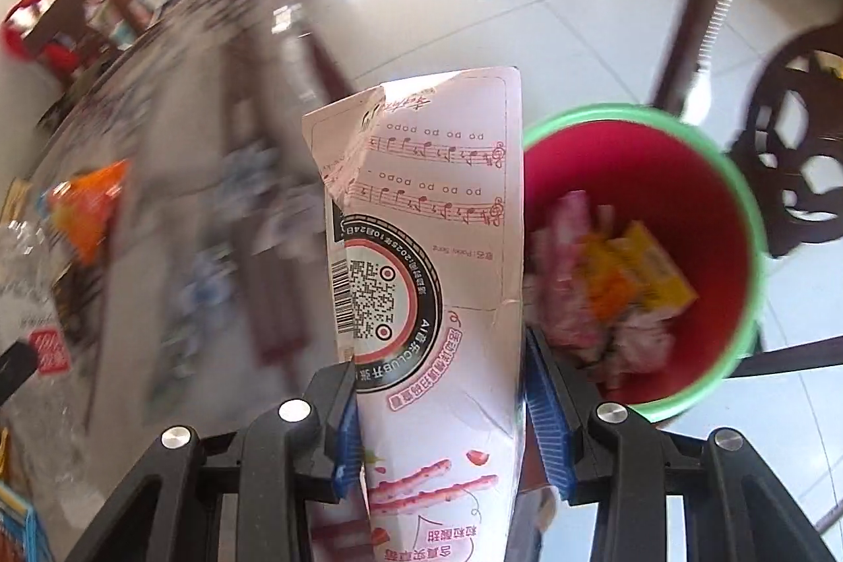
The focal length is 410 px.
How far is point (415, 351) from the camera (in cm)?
9.8
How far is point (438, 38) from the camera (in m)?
1.35
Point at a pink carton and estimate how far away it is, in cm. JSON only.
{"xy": [418, 159], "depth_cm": 10.4}
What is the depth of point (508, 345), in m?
0.10
